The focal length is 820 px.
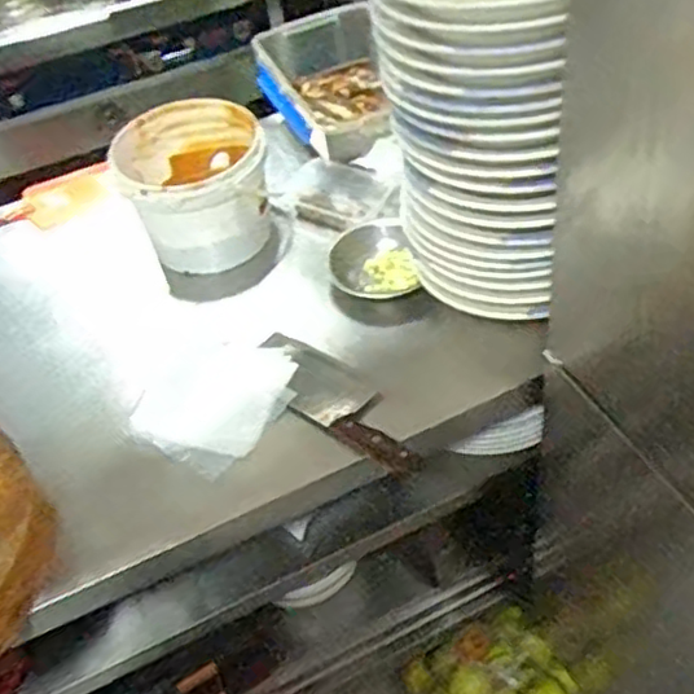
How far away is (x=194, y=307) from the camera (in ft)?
3.930

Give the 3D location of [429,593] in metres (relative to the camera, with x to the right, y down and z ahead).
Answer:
(0.144, 0.429, 1.428)

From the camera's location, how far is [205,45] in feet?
6.466

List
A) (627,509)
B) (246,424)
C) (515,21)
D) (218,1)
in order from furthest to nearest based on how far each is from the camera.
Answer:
1. (218,1)
2. (627,509)
3. (246,424)
4. (515,21)

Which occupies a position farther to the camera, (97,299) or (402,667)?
(402,667)

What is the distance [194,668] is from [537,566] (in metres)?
0.603

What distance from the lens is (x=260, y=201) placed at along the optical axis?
46.39 inches

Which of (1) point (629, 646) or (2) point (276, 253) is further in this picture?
(1) point (629, 646)

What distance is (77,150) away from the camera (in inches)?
86.86

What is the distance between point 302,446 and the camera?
1.012 metres

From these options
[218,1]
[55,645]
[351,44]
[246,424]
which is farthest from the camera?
[218,1]

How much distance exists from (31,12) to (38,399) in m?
1.155

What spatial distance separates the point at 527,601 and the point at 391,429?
614 millimetres

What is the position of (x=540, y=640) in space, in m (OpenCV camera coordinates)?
(0.343, 0.519, 1.443)

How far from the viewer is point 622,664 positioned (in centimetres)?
141.7

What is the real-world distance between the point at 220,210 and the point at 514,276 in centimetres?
44.8

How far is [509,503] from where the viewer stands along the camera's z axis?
4.617 ft

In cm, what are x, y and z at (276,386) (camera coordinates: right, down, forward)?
(-9.3, 5.2, 108.5)

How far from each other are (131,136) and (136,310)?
0.260 meters

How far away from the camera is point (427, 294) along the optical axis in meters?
1.136

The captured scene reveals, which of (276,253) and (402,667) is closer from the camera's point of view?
(276,253)

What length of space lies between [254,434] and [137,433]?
156mm

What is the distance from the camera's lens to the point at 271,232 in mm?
1261
